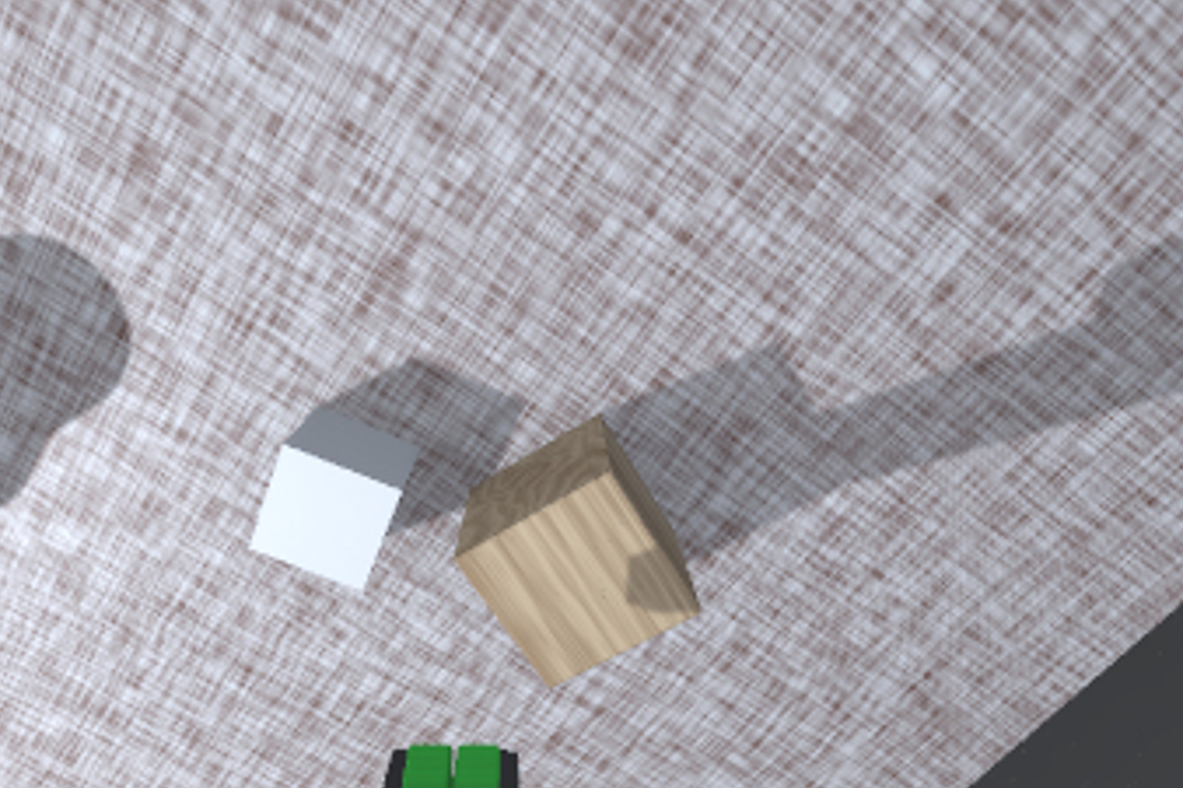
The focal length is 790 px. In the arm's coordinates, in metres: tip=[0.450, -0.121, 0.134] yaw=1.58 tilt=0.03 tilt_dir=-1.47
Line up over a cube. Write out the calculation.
Cube: at (575, 555)
Spot straight below the gripper: (487, 559)
Offset right in the image: about 0.020 m
Offset up in the image: about 0.021 m
Image right, in the arm's axes = (cos(yaw), sin(yaw)) = (cos(1.58), sin(1.58)) = (-0.009, 1.000)
Image up, in the arm's axes = (-sin(yaw), cos(yaw)) = (-1.000, -0.009)
Move = offset right * image right + offset up * image up = 0.020 * (-0.009, 1.000) + 0.021 * (-1.000, -0.009) = (-0.021, 0.020) m
New position = tip + move = (0.450, -0.121) + (-0.021, 0.020) = (0.429, -0.101) m
Distance to move = sqrt((-0.021)^2 + 0.020^2) = 0.029 m
Lined up to begin with (within 0.02 m)? 0.029 >= 0.02, so no
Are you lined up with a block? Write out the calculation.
Block: at (334, 499)
Spot straight below the gripper: (487, 559)
Offset right in the image: about -0.029 m
Offset up in the image: about 0.027 m
Image right, in the arm's axes = (cos(yaw), sin(yaw)) = (cos(1.58), sin(1.58)) = (-0.009, 1.000)
Image up, in the arm's axes = (-sin(yaw), cos(yaw)) = (-1.000, -0.009)
Move = offset right * image right + offset up * image up = -0.029 * (-0.009, 1.000) + 0.027 * (-1.000, -0.009) = (-0.027, -0.029) m
New position = tip + move = (0.450, -0.121) + (-0.027, -0.029) = (0.423, -0.150) m
Distance to move = sqrt((-0.027)^2 + (-0.029)^2) = 0.040 m
Lined up (within 0.02 m)? 0.040 >= 0.02, so no
